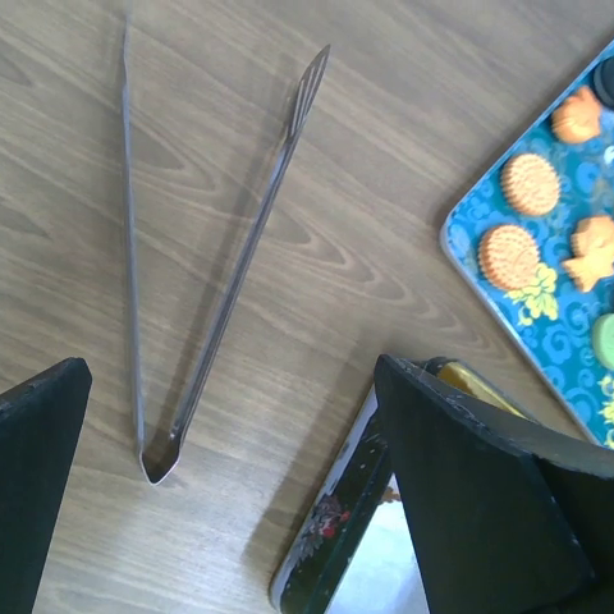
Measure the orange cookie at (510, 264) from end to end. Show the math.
Real size: about 4.7 cm
Opposite edges: (498, 225), (519, 289)
Apparent size = sqrt((519 - 498)^2 + (289 - 225)^2) = 67 px
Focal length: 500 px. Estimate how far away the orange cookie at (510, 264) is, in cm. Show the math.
Depth = focal length * real size / apparent size = 500 * 4.7 / 67 = 35.1 cm
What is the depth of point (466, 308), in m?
0.354
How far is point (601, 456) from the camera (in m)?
0.077
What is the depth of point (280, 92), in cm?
32.8
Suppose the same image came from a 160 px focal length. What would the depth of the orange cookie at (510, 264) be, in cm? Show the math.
Depth = focal length * real size / apparent size = 160 * 4.7 / 67 = 11.2 cm
